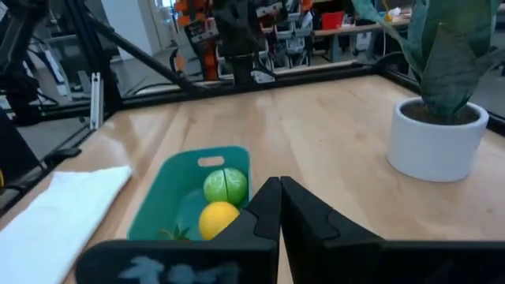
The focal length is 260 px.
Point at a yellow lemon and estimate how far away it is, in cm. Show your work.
Location: (219, 213)
Edges: (200, 232), (229, 203)
Size in pixels = sqrt((229 - 200)^2 + (232 - 203)^2) = 41 px
Real size: about 3.6 cm
Depth = focal length * real size / size in pixels = 260 * 3.6 / 41 = 22.8 cm
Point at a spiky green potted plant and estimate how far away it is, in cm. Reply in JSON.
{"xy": [439, 123], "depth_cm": 26.1}
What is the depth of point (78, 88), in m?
2.866
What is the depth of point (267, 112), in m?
0.555
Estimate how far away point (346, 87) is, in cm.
63.9
